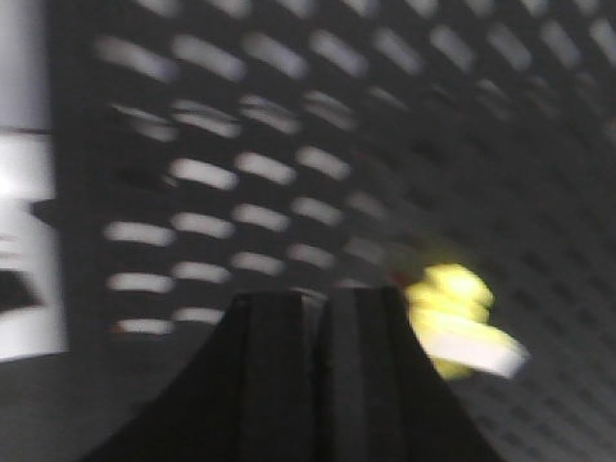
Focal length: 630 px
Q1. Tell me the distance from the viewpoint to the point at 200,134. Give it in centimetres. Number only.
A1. 16.1

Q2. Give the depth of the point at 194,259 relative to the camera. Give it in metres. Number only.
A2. 0.180

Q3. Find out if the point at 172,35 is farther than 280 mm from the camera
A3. nope

